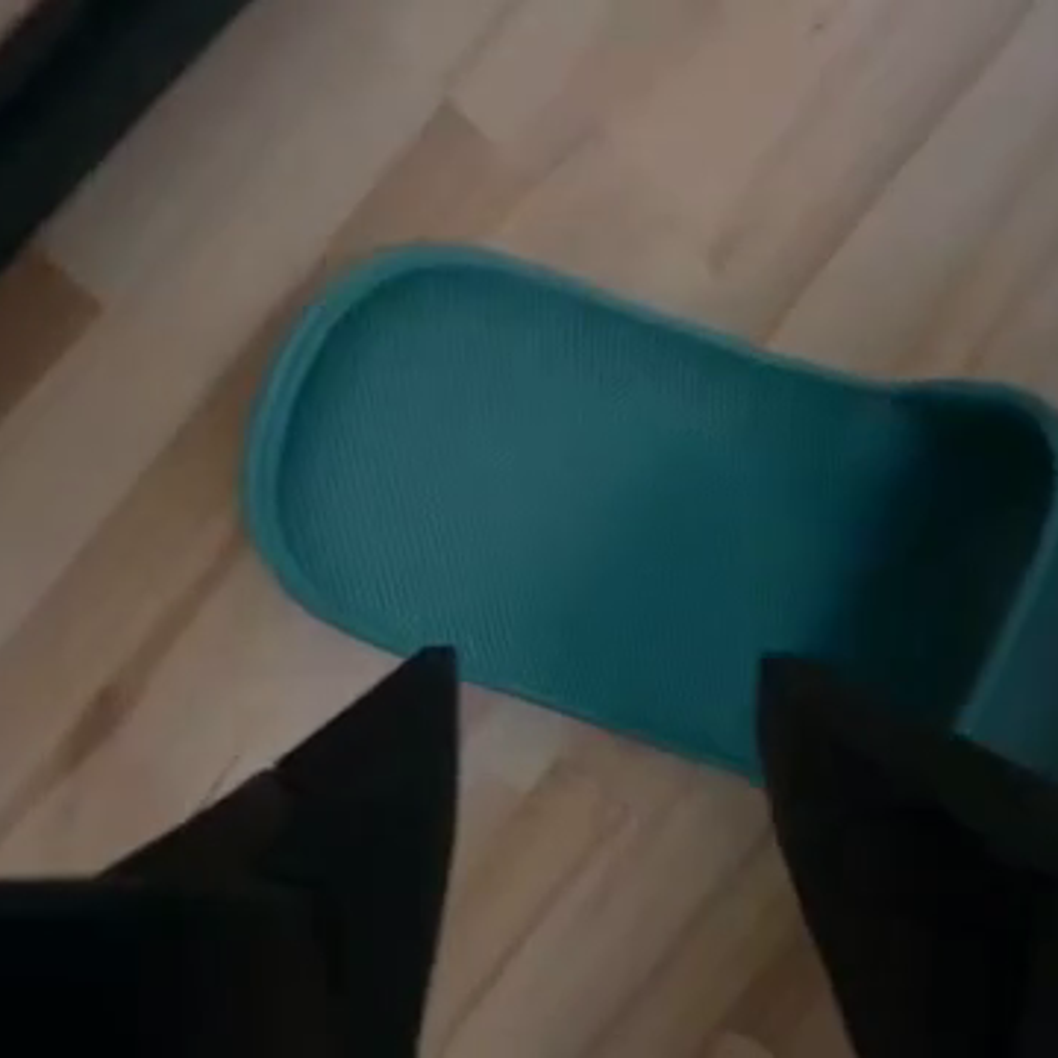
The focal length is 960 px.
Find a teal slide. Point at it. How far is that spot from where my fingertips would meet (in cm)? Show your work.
Where the fingertips would meet: at (609, 704), depth ~ 11.0 cm
Teal slide: at (589, 495), depth ~ 19.8 cm
Forward = object depth - fingertip depth = 19.8 - 11.0 = 8.8 cm
Right of the fingertips ~ 0.4 cm
Down from the fingertips ~ -2.8 cm
Total distance = sqrt(forward**2 + right**2 + down**2) = sqrt(8.8**2 + 0.4**2 + (-2.8)**2) = 9.2 cm
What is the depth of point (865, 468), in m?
0.218
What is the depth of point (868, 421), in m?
0.217
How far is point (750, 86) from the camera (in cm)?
22.0
